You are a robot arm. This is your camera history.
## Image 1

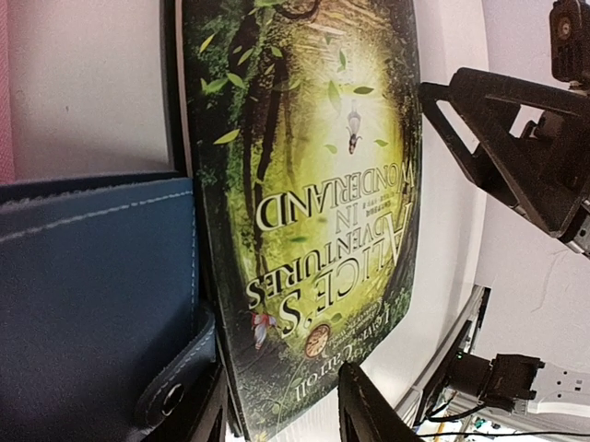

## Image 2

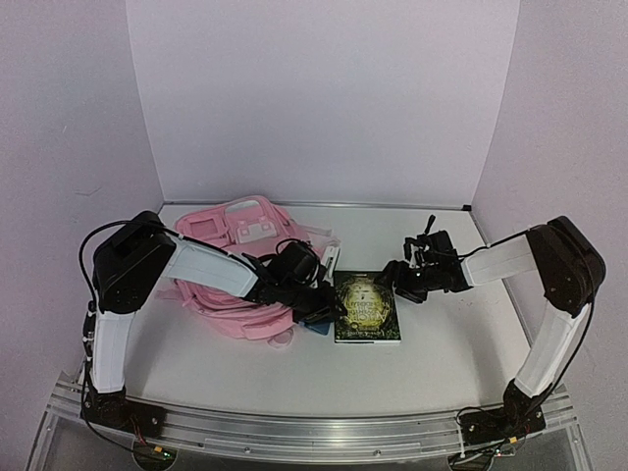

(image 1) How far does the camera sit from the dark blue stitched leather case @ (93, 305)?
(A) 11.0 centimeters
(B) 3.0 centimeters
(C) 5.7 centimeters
C
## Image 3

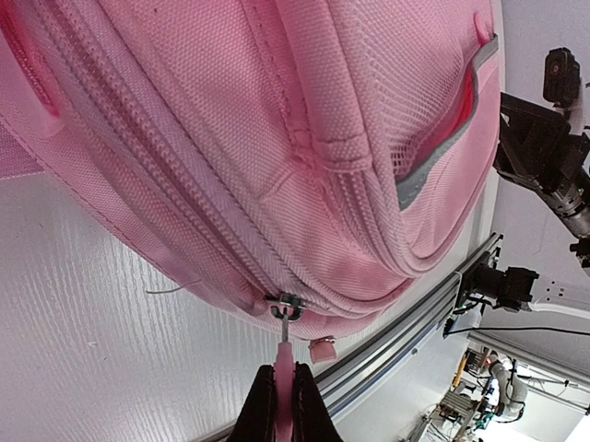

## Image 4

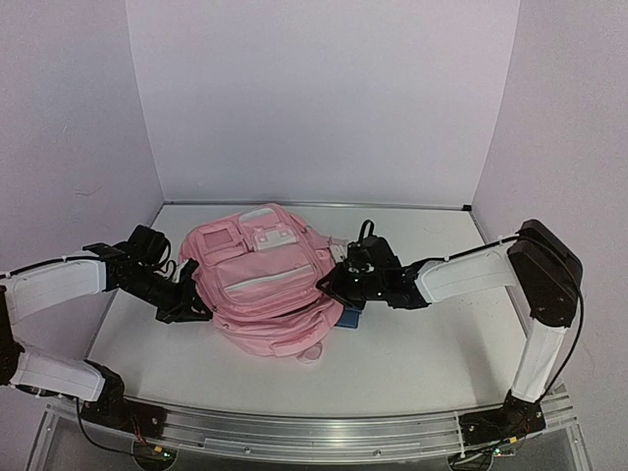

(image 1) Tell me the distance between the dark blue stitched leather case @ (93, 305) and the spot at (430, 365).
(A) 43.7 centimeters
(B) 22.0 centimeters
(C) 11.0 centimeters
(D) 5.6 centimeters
A
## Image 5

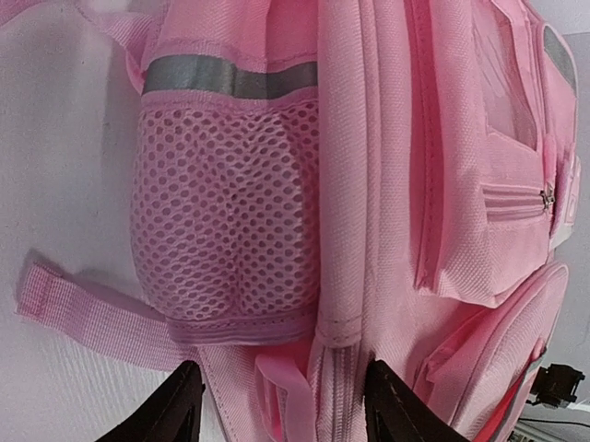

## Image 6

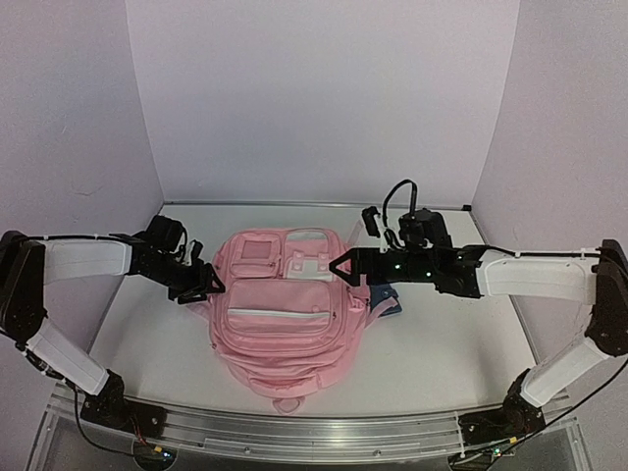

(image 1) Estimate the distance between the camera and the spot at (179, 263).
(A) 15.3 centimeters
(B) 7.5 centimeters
B
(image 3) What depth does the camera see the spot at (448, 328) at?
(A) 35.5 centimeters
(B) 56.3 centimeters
B
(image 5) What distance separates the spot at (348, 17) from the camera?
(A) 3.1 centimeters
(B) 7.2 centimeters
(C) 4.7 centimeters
B
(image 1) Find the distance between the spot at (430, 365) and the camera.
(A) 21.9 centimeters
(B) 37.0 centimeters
B
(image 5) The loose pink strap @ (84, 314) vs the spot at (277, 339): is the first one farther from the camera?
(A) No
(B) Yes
B
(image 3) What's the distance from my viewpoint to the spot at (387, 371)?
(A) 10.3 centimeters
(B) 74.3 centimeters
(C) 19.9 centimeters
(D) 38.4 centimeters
D
